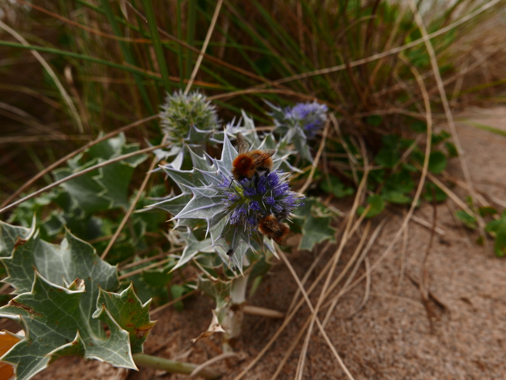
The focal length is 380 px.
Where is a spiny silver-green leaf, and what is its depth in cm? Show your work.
Location: (128, 315)
Edge pixels: (101, 289), (146, 337)
Span in pixels = √((146 − 101)² + (337 − 289)²) = 66 px
Physical span ≈ 2.0 cm
Distance from the camera = focal length × physical span ÷ span in pixels = 380 × 2.0 ÷ 66 = 11.5 cm
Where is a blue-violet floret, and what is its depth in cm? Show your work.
Location: (257, 198)
Edge pixels: (221, 200), (303, 196)
Span in pixels = √((303 − 221)² + (200 − 196)²) = 82 px
Physical span ≈ 2.5 cm
Distance from the camera = focal length × physical span ÷ span in pixels = 380 × 2.5 ÷ 82 = 11.6 cm
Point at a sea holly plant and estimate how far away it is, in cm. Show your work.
Location: (227, 226)
Edge pixels: (225, 349), (227, 136)
Span in pixels = √((227 − 225)² + (349 − 136)²) = 213 px
Physical span ≈ 6.7 cm
Distance from the camera = focal length × physical span ÷ span in pixels = 380 × 6.7 ÷ 213 = 12.0 cm
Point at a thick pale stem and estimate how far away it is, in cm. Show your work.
Location: (234, 312)
Edge pixels: (226, 351), (245, 274)
Span in pixels = √((245 − 226)² + (351 − 274)²) = 79 px
Physical span ≈ 3.0 cm
Distance from the camera = focal length × physical span ÷ span in pixels = 380 × 3.0 ÷ 79 = 14.4 cm
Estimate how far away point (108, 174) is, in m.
0.182
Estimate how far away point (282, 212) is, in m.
0.114
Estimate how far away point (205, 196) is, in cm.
11.6
